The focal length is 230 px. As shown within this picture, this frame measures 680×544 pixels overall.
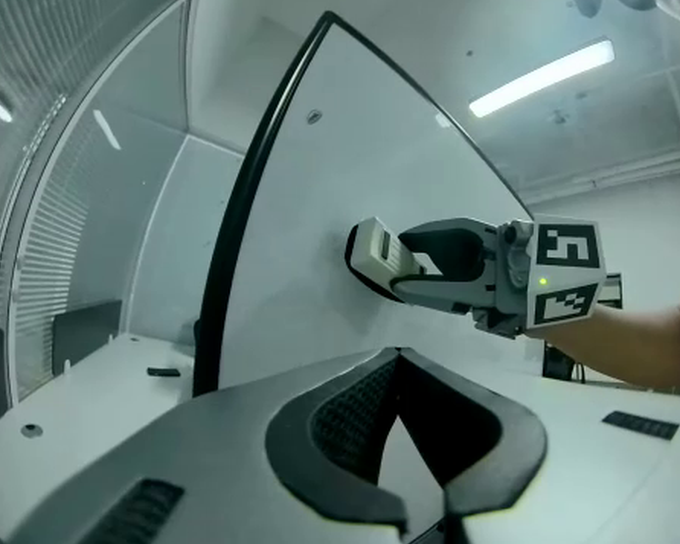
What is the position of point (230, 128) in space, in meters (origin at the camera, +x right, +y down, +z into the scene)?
(-1.035, -1.221, 1.798)

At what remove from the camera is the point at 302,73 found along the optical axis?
0.725ft

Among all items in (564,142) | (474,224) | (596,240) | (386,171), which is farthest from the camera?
(564,142)

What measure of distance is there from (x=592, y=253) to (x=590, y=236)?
19 mm

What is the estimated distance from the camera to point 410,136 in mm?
322

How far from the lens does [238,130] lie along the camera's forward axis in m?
1.829

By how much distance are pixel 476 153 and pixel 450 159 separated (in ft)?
0.510

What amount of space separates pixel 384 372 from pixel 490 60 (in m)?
2.817

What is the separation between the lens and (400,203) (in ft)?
1.001

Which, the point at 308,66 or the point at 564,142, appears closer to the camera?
the point at 308,66

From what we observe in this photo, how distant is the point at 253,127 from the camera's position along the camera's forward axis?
6.172 ft

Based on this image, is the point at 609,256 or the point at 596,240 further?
the point at 609,256

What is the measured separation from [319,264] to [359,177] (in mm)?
120

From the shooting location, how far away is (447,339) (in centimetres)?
35.4

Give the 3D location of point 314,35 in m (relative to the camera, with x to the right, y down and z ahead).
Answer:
(-0.055, -0.319, 0.225)

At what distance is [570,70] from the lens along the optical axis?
0.654 meters

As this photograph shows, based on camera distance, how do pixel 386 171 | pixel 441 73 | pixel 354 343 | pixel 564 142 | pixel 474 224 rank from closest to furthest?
pixel 474 224 → pixel 354 343 → pixel 386 171 → pixel 564 142 → pixel 441 73

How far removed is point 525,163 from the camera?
1.912 meters

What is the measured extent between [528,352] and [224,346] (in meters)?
0.879

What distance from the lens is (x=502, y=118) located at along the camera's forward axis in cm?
153.5

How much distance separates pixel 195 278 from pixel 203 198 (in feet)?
2.087

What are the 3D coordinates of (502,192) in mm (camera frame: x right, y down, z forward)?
(472, -226, 537)

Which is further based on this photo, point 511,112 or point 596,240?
point 511,112
